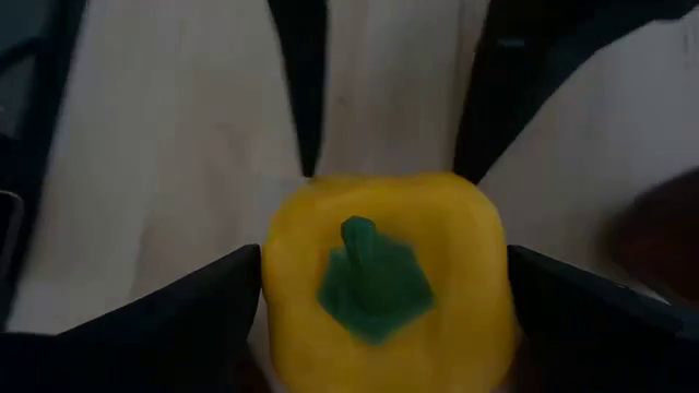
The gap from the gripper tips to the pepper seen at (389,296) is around 1.9 centimeters.
